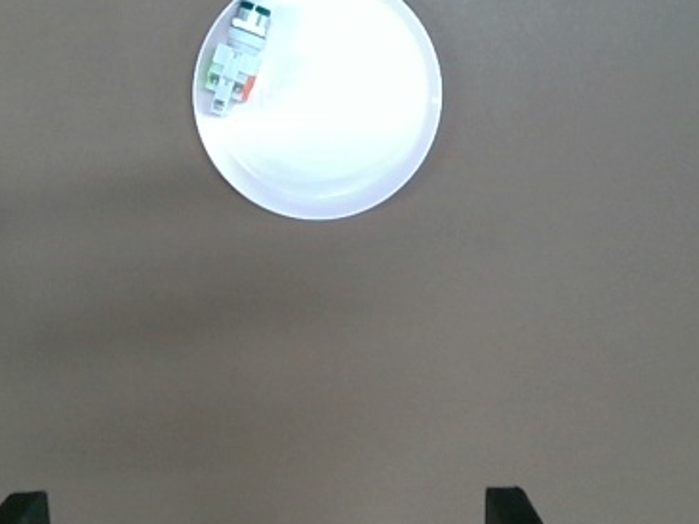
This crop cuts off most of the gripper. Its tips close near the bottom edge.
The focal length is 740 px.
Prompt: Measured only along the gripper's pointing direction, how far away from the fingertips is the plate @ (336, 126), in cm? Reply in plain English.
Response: Moving straight along its axis, the tool tip reaches the level of the plate @ (336, 126) after 41.4 cm.

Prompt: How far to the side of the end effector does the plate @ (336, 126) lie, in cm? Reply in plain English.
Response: Lining my fingers up with the plate @ (336, 126) takes a sideways move of 3.0 cm to the right.

